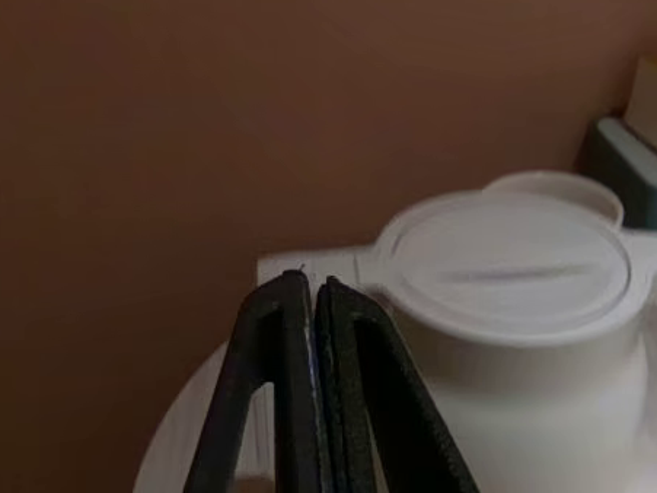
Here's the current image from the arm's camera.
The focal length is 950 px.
* **camera-nearest of the point at (485,3) and the point at (472,320):** point at (472,320)
* **larger camera distance the point at (605,344) or the point at (567,61):** point at (567,61)
* **the point at (632,365) camera range (centimeters):** 45.7
* **the point at (472,320) distance from the point at (587,143) (centimeters):** 43.4
* **the point at (85,251) z-depth (centimeters):** 77.6
* **camera range to the point at (587,143) (centimeters):** 80.7
